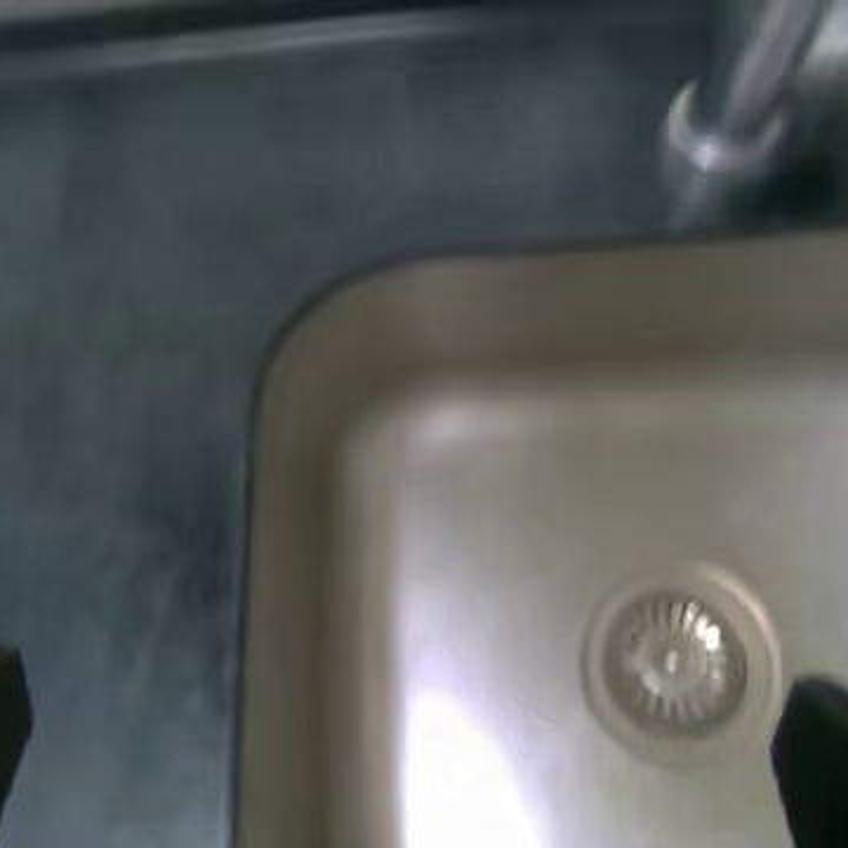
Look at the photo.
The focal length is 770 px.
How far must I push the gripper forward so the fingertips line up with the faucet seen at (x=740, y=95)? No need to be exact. 29 cm
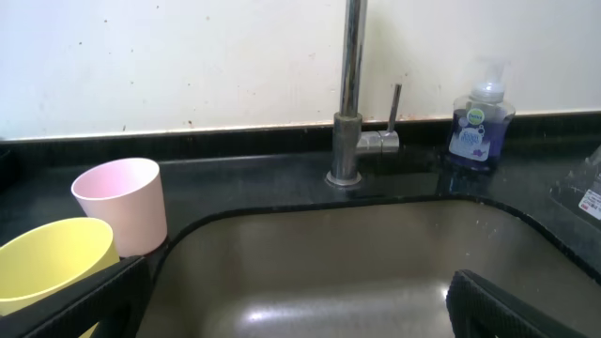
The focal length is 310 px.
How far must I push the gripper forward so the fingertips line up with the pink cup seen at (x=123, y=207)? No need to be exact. 16 cm
